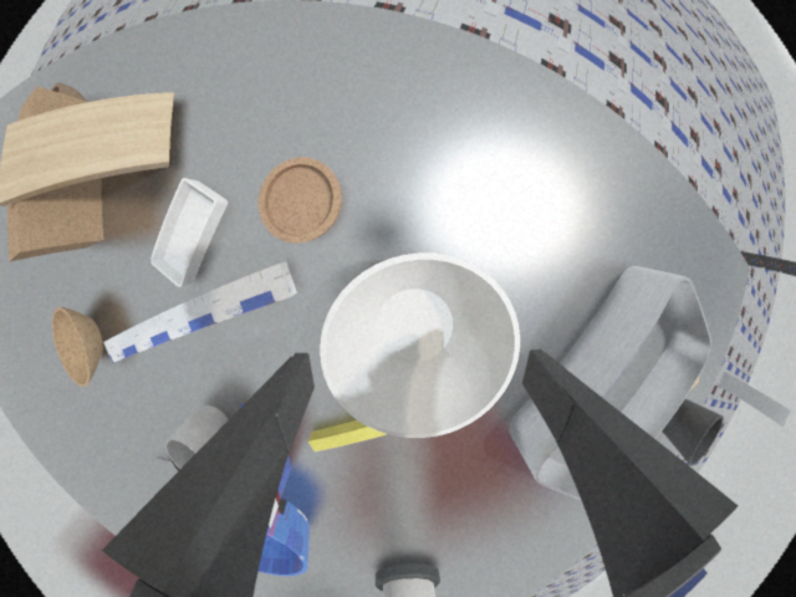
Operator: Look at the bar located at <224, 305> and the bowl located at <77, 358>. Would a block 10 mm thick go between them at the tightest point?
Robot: Yes
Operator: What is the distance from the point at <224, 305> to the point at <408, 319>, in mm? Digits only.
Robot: 121
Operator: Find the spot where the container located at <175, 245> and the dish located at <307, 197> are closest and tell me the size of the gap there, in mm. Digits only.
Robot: 28
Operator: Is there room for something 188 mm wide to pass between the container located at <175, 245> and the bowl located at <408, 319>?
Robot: No
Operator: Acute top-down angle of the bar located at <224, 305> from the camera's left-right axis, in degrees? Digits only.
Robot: 17
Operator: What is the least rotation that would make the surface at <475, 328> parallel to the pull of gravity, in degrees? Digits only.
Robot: 28
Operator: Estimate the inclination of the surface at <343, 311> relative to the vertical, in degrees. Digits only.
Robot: 20
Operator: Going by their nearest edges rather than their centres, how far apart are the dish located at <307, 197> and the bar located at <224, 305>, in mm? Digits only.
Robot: 13
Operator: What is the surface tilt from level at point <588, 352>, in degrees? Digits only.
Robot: 90
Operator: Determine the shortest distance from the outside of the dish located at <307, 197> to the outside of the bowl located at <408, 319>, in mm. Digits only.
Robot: 44
